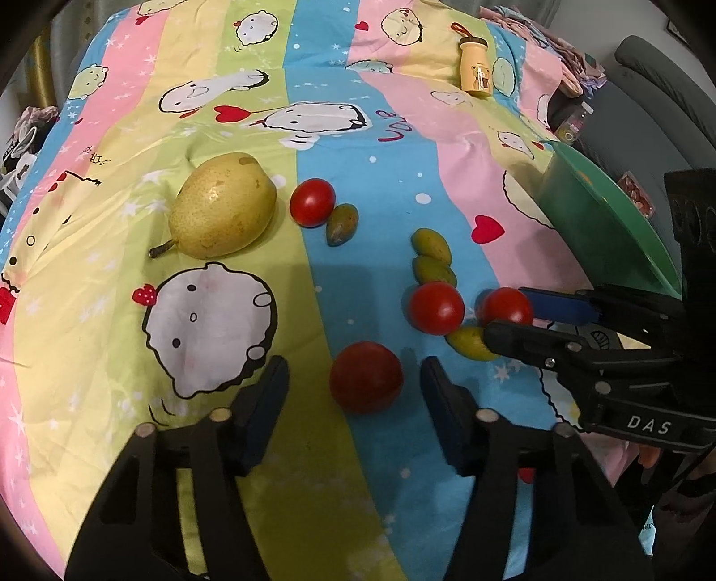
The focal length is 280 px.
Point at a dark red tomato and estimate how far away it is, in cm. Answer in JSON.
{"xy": [366, 374], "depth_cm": 10.9}
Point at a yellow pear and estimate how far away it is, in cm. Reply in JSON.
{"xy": [224, 204], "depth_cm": 12.0}
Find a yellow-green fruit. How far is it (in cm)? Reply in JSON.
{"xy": [428, 242], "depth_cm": 16.9}
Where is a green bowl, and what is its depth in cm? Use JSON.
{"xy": [573, 198], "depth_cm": 15.6}
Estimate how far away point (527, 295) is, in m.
0.152
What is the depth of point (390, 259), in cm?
17.1
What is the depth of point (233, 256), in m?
0.154
